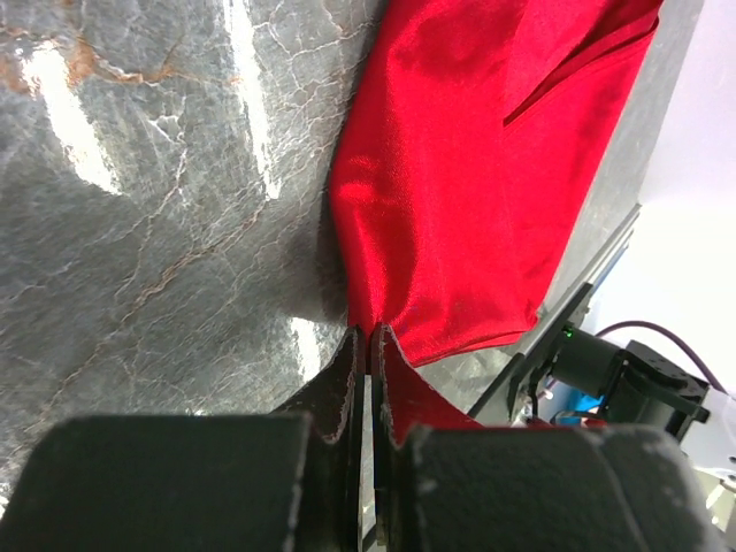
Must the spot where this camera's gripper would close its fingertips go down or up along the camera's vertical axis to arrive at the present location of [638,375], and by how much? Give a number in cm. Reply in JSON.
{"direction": "down", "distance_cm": 7.5}

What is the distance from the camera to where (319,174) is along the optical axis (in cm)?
14.1

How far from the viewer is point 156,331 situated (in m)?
0.118

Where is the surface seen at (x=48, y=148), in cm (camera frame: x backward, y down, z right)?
(-8.5, -2.4, -6.2)

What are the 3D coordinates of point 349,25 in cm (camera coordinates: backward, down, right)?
(-12.8, -7.2, -0.7)

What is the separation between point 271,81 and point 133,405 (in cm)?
9.4

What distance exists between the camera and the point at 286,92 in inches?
4.74

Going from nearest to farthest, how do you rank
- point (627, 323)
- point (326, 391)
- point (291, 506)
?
point (291, 506) < point (326, 391) < point (627, 323)

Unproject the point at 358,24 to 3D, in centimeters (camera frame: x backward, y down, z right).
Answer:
(-13.0, -7.3, -0.5)

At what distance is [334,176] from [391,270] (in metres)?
0.041

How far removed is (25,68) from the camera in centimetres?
7.8

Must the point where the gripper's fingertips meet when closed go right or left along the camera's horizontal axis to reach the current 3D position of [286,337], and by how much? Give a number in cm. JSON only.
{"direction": "left", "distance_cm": 2.9}

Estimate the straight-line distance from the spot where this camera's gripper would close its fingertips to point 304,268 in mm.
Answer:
31

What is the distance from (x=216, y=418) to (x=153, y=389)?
0.341 feet

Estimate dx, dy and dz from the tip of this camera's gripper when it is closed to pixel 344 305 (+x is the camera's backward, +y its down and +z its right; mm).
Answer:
(-29, -8, -10)

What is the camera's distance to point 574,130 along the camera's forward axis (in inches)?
10.69

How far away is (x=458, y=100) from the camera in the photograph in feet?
0.573

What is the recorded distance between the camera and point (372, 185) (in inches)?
5.91

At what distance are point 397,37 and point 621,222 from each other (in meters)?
0.555

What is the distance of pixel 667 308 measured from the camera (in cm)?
71.2

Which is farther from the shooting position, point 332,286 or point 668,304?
point 668,304

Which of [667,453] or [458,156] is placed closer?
[667,453]

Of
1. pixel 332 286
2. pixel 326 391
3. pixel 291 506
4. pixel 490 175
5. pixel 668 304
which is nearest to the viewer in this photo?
pixel 291 506

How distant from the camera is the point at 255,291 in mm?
140

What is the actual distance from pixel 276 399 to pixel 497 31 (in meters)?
0.165

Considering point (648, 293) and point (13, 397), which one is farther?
point (648, 293)

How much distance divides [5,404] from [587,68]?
290mm
